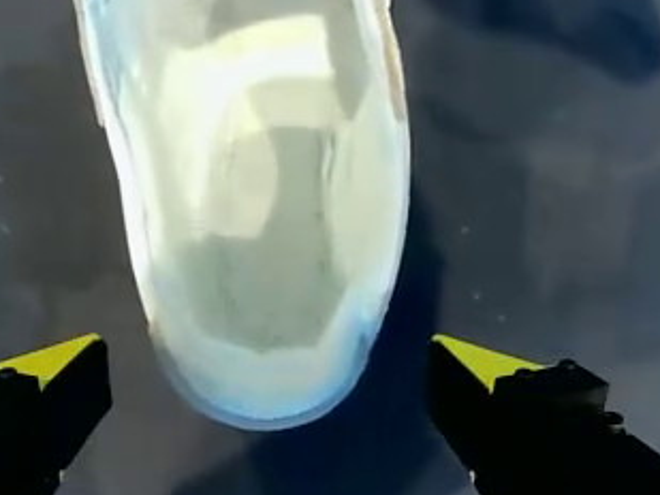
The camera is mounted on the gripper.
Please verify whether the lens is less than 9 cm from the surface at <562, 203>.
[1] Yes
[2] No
2
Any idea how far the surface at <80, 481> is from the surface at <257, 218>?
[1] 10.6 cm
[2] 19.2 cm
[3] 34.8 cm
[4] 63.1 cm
2
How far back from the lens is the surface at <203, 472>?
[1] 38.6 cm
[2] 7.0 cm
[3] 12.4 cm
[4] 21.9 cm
4
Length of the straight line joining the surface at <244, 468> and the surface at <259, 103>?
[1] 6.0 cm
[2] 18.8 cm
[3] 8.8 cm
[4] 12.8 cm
2
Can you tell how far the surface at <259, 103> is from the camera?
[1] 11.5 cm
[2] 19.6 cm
2
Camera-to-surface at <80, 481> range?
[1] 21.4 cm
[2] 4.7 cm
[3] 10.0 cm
1
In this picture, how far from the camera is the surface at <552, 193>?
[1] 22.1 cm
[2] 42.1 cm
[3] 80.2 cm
1
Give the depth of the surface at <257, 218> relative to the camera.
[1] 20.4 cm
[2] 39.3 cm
1
